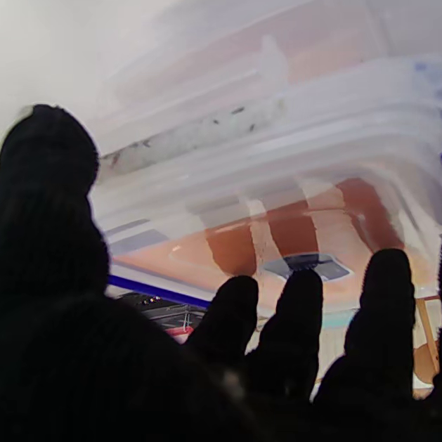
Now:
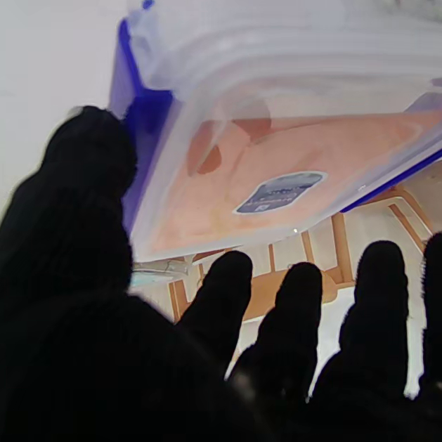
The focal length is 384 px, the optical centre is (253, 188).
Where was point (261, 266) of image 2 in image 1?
out of view
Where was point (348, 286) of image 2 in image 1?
out of view
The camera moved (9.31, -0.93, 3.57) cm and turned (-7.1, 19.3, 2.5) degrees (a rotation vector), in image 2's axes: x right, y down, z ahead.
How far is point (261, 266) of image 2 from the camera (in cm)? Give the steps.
Same point in image 1: out of view, so can't triangulate
Estimated depth ≈ 59.1 cm
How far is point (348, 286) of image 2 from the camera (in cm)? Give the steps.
Same point in image 1: out of view, so can't triangulate
Estimated depth ≈ 56.1 cm
